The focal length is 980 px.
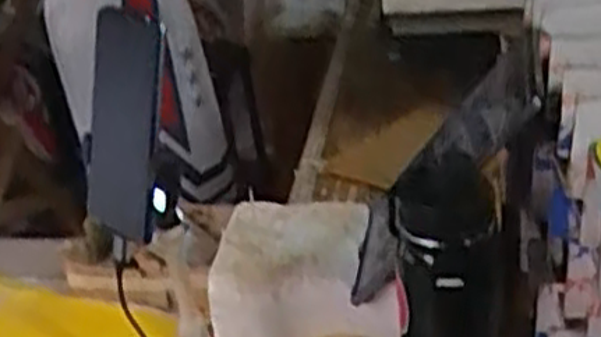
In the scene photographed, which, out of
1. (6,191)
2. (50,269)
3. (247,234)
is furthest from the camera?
(6,191)

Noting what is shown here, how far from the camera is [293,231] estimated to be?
3.162ft

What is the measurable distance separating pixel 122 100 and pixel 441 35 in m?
0.896

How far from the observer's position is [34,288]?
1.072m

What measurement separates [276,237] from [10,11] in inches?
77.63

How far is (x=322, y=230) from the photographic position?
95.9cm

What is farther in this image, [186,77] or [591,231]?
[186,77]

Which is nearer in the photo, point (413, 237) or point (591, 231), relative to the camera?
point (591, 231)

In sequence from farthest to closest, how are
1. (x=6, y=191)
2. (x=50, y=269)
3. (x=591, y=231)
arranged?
1. (x=6, y=191)
2. (x=50, y=269)
3. (x=591, y=231)

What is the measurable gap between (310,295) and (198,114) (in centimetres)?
101.2

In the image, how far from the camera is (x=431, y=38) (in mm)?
1575

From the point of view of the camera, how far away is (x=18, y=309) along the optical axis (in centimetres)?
107.0

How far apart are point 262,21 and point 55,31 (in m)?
1.098

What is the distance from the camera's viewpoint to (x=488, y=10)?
1382mm

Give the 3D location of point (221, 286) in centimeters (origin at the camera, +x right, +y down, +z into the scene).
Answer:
(-7.3, 10.8, 89.2)

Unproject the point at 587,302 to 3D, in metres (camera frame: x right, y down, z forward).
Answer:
(0.202, 0.095, 0.692)

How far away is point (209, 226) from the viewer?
1099 mm

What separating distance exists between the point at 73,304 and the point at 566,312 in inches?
21.07

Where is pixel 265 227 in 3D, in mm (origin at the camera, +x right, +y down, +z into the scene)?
(-35, 60, 983)

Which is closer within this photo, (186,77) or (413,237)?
(413,237)

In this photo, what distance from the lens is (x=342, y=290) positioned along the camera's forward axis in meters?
0.880

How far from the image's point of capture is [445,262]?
71.5 cm

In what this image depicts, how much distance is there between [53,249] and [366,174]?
47.5 centimetres
